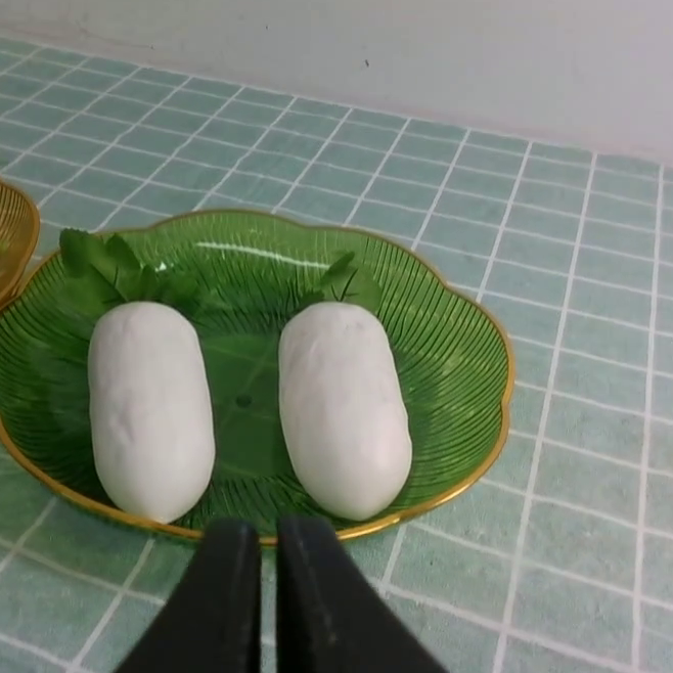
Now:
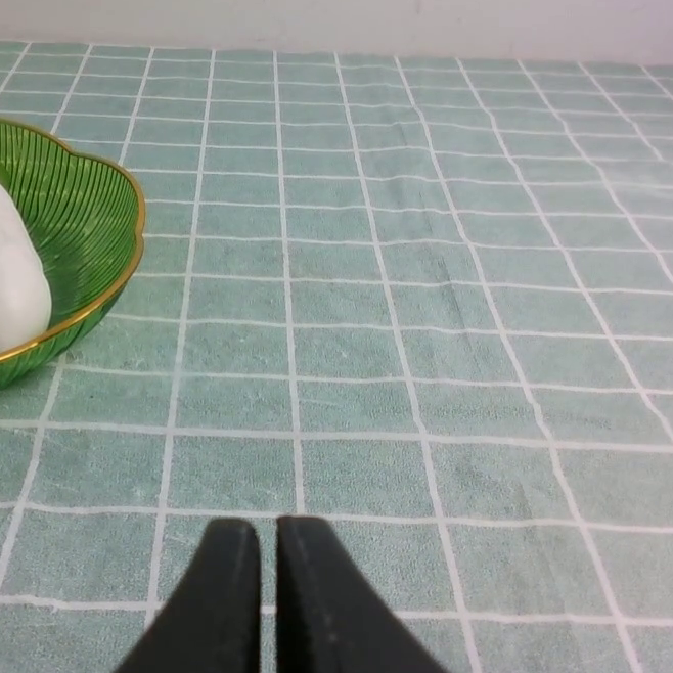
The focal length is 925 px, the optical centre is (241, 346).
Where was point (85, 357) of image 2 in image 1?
[429, 515]
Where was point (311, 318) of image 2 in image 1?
[665, 524]
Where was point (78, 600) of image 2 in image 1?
out of view
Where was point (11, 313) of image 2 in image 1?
[376, 475]
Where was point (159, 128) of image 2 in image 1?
[526, 246]
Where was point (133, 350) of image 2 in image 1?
[476, 518]
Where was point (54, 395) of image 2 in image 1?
[397, 553]
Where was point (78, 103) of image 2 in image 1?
[448, 202]
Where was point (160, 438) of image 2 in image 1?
[494, 634]
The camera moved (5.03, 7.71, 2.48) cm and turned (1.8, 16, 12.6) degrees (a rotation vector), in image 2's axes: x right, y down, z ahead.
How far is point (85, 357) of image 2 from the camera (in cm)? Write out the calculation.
Match in image 1: (429, 515)
Lens distortion: small
With the camera's turn undone = (429, 515) rotated by (-1.8, -16, -12.6) degrees = (205, 525)
Shift in y = 525 − 357 = 168 px
Pixels from centre = 525 − 346 = 179 px
Depth = (focal length × move down − pixels from centre × move ahead) ÷ shift = (925 × 7.71 − 179 × 2.48) ÷ 168 = (7131.75 − 443.92) ÷ 168 = 6687.83 ÷ 168 = 39.8 cm
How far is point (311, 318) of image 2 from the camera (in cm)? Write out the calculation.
Match in image 1: (665, 524)
Lens distortion: small
With the camera's turn undone = (665, 524) rotated by (-1.8, -16, -12.6) degrees = (413, 475)
Shift in y = 475 − 318 = 157 px
Pixels from centre = 475 − 346 = 129 px
Depth = (focal length × move down − pixels from centre × move ahead) ÷ shift = (925 × 7.71 − 129 × 2.48) ÷ 157 = (7131.75 − 319.92) ÷ 157 = 6811.83 ÷ 157 = 43.4 cm
